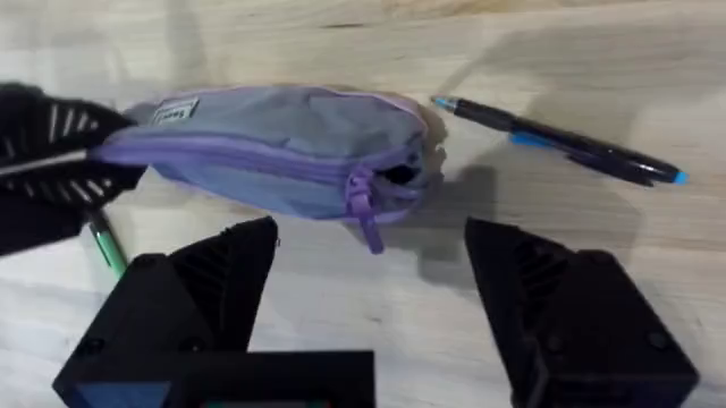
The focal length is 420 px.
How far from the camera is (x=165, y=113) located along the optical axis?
0.864 ft

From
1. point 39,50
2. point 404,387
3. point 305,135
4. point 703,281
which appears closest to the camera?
point 305,135

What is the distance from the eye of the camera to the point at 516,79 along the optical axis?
9.93 inches

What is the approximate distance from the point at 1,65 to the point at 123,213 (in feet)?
0.60

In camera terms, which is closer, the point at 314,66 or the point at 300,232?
the point at 314,66

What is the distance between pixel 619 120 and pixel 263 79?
0.24 metres

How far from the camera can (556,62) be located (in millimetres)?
244

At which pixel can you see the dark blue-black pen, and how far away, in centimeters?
(556, 141), 24.6 centimeters

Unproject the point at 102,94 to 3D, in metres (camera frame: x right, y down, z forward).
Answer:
(-0.229, -0.090, 0.357)

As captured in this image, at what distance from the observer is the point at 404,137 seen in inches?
9.21

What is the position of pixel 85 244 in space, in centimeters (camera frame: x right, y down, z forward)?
(-27.3, 4.4, 40.0)

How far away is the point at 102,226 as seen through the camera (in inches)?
14.97

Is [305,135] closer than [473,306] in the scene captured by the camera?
Yes

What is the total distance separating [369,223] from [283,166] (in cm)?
5.3

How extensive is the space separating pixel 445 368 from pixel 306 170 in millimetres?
192

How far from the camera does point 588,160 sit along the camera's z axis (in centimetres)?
24.3

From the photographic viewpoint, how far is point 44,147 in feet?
0.76

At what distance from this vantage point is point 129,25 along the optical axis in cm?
33.4
